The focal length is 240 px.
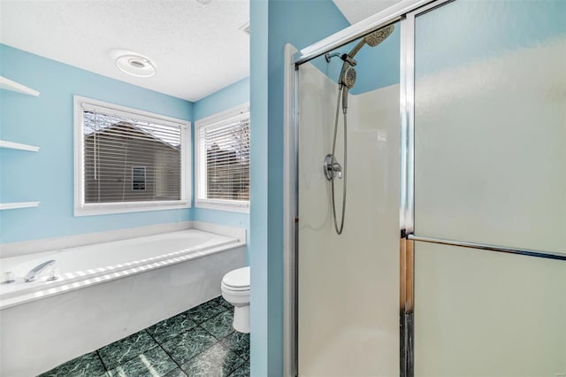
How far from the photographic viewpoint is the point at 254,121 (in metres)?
1.20

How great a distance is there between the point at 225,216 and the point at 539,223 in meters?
2.61

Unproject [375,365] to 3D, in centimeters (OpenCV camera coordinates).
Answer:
(59, 112, 150)

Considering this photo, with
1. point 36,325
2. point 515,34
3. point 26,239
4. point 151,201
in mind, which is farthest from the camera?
point 151,201

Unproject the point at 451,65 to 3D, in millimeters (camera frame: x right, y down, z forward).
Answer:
(708, -515, 995)

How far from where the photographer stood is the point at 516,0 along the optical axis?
906mm

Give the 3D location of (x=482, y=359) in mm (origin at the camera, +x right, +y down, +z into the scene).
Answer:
(904, 775, 1072)

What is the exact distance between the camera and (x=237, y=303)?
5.75 feet

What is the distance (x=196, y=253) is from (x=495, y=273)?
6.97 ft

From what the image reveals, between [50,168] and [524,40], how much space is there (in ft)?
11.1

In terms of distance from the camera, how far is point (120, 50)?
209 centimetres

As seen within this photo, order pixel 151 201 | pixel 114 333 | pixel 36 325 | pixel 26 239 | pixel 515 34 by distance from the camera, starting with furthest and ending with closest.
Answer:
pixel 151 201 > pixel 26 239 > pixel 114 333 > pixel 36 325 > pixel 515 34

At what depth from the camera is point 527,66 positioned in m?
0.89

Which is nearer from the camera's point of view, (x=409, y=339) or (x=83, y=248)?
(x=409, y=339)

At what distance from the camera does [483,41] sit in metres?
0.96

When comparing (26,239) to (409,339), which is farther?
(26,239)

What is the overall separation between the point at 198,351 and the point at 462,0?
2364 millimetres

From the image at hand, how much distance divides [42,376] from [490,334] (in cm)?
244

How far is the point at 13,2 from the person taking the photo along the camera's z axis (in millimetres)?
1558

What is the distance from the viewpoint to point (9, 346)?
1.36 metres

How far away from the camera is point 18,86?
1.88m

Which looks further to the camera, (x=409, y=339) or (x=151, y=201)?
(x=151, y=201)

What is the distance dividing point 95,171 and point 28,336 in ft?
5.30
